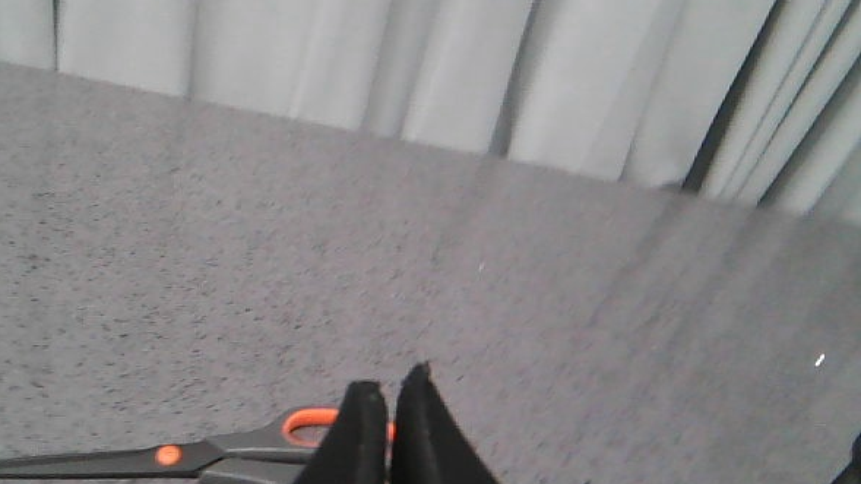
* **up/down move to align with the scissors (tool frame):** 14.9 cm down
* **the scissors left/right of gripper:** left
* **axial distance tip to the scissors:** 18.2 cm
